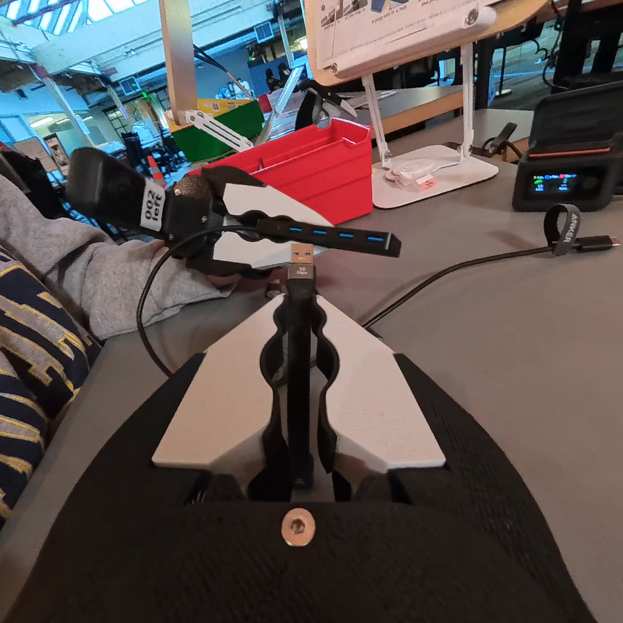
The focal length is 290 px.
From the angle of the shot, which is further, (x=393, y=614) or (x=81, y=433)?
(x=81, y=433)

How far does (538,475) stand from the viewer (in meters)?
0.142

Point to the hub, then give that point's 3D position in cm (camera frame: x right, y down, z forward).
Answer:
(333, 235), at (1.4, -5.0, 20.0)

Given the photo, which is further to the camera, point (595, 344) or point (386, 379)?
point (595, 344)

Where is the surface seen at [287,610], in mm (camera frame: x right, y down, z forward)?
(-4, 42, 39)

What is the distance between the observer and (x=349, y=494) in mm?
155

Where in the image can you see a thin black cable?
[444, 273]

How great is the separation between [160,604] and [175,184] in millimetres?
294

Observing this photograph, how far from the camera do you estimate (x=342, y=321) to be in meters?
0.112

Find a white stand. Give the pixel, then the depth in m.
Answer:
(432, 170), 0.467 m

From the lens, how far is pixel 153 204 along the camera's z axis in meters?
0.253

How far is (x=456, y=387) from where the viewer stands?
0.619 feet

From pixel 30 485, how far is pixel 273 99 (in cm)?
173.3

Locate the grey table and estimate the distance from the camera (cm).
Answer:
(519,352), 19.6 cm

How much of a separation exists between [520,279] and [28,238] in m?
0.494

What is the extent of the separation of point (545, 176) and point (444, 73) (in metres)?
4.133

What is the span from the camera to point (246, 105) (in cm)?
106.9

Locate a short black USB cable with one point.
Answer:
(298, 371)

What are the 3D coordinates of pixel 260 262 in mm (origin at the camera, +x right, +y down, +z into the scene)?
(-41, -38, 236)

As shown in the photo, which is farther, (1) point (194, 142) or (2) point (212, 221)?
(1) point (194, 142)

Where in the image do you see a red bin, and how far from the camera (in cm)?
(311,170), 36.8 cm

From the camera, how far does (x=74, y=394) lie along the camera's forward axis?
0.292 m

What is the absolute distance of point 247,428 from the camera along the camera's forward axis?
70 mm
